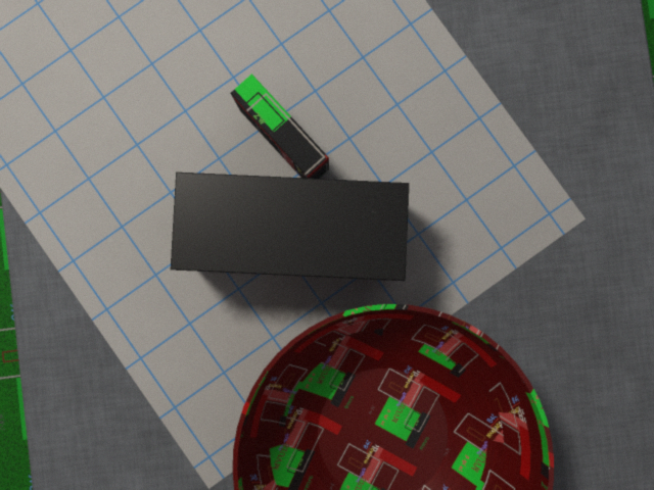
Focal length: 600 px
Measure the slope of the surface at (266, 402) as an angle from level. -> 61°
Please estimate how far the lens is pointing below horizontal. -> 88°
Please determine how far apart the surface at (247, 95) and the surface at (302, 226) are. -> 10.2 cm
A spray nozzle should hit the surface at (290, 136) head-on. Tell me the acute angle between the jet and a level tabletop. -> 90°
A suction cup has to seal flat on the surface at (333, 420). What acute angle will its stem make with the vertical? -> 0°
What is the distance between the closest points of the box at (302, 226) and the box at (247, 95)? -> 0.5 cm
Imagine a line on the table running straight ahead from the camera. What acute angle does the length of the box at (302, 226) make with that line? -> 84°
